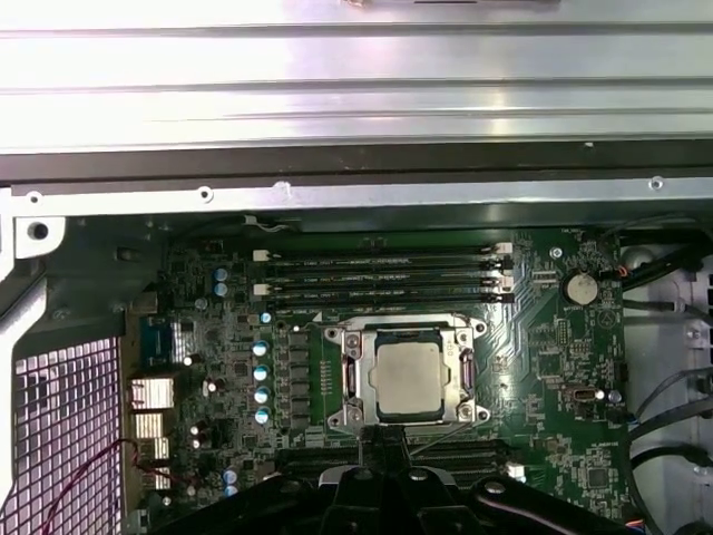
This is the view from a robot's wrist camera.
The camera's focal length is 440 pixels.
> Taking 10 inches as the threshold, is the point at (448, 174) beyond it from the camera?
no
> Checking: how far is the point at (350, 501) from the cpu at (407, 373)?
roughly 7.1 inches
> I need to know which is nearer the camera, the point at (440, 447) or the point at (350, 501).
the point at (350, 501)
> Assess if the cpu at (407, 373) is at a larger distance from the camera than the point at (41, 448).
yes
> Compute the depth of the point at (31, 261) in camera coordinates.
roughly 5.3 inches
